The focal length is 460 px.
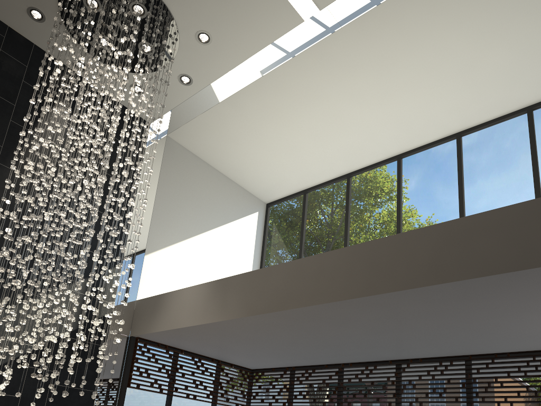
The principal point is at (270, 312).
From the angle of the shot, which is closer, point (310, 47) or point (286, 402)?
point (310, 47)

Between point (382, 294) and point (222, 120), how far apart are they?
4115 mm

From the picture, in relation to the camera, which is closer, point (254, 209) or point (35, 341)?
point (35, 341)

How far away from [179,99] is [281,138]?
4.99 feet

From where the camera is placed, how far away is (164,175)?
265 inches

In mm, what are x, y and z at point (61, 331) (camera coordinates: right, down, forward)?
(-2417, 216, 5269)

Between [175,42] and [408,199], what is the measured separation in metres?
3.64

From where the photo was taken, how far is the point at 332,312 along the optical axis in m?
4.22

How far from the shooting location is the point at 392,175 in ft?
22.4

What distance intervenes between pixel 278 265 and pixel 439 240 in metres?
1.60

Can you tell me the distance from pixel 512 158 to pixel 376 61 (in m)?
2.08

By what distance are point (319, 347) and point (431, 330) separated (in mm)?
1493

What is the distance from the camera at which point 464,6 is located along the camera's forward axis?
4562mm

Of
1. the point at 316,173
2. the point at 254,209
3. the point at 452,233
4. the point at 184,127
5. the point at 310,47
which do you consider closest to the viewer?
the point at 452,233

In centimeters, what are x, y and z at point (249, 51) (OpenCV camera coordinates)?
(-25, -303, 530)

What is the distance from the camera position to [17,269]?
499cm

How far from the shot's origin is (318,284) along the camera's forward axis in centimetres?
410

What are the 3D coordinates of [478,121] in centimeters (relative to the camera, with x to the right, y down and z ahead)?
(276, -253, 603)

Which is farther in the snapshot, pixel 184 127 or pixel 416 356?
pixel 184 127

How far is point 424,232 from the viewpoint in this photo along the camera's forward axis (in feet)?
11.6

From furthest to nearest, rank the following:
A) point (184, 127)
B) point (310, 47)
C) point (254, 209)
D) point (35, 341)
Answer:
point (254, 209)
point (184, 127)
point (310, 47)
point (35, 341)

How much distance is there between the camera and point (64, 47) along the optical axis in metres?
4.49

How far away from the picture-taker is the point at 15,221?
3.73m
